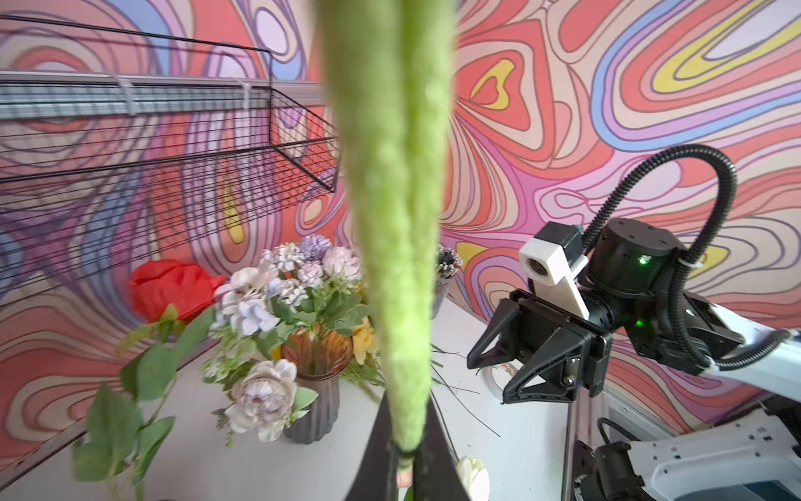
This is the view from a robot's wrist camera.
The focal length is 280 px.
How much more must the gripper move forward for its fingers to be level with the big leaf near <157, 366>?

10.5 cm.

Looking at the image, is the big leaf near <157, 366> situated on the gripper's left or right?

Left.

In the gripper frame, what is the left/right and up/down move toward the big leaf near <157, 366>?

Left by 20.6 cm / down by 10.2 cm.

